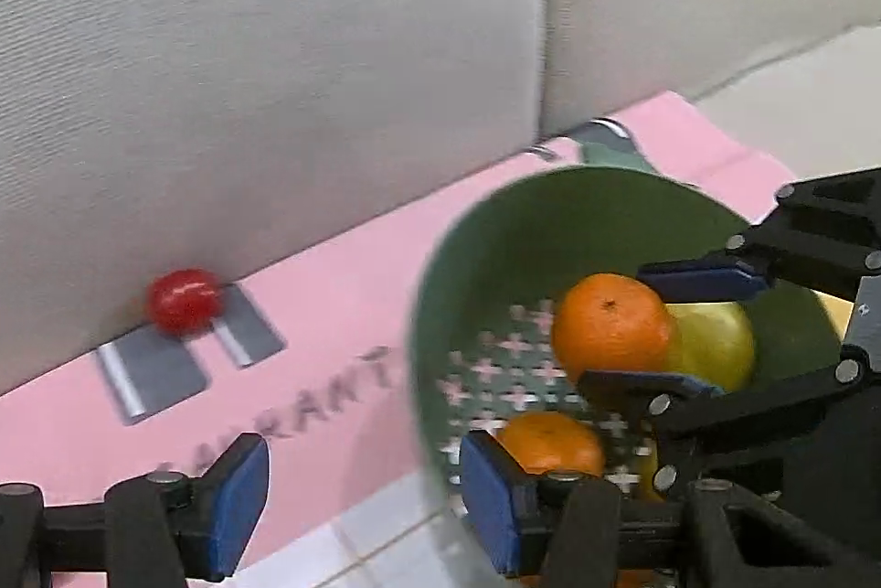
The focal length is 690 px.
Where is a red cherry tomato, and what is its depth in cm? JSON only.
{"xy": [183, 301], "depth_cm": 30.6}
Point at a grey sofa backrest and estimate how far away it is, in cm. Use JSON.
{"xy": [140, 22], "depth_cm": 25.5}
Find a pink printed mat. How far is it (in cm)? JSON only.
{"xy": [323, 333], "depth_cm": 31.1}
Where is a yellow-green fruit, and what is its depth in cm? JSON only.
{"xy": [716, 347], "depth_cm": 24.7}
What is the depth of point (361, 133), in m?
0.338
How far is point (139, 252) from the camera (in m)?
0.300
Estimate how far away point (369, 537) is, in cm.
25.0
